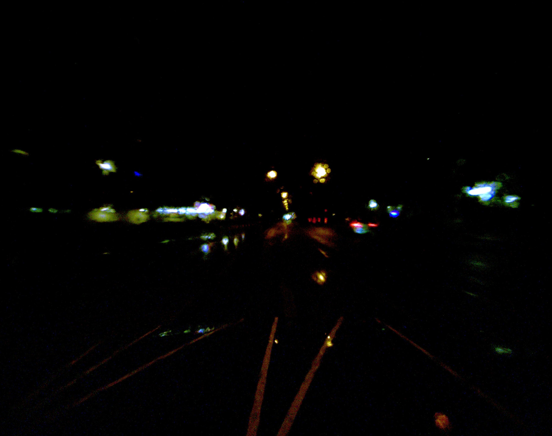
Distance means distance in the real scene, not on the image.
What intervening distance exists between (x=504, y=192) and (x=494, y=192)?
4.61 feet

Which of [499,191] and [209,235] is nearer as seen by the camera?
[209,235]

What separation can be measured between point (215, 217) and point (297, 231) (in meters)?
19.3

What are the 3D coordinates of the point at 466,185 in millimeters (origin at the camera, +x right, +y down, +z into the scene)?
(33395, -6177, 34230)

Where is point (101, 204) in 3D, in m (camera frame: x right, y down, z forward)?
(-24.53, -2.20, 27.07)

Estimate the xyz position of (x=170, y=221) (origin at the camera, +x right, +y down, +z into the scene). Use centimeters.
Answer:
(-1933, 28, 3506)

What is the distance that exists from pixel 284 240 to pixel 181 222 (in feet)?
69.3

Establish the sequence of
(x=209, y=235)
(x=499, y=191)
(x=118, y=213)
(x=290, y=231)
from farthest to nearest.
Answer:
1. (x=499, y=191)
2. (x=118, y=213)
3. (x=290, y=231)
4. (x=209, y=235)

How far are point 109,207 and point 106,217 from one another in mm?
2359

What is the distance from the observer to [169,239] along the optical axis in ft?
55.7

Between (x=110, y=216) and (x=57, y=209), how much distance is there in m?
5.25

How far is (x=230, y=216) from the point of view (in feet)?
109

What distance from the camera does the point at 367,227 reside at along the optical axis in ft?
46.8

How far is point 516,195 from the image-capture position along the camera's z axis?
31.7 metres

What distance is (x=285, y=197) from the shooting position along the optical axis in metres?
63.4

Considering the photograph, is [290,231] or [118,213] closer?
[290,231]

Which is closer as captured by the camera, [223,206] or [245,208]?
[223,206]

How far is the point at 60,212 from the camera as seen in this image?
23.6 metres

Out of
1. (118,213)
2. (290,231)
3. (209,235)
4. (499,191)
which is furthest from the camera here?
(499,191)

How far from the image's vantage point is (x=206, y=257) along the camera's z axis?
790cm

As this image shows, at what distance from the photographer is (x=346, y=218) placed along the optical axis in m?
48.5

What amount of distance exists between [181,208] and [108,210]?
9662 mm
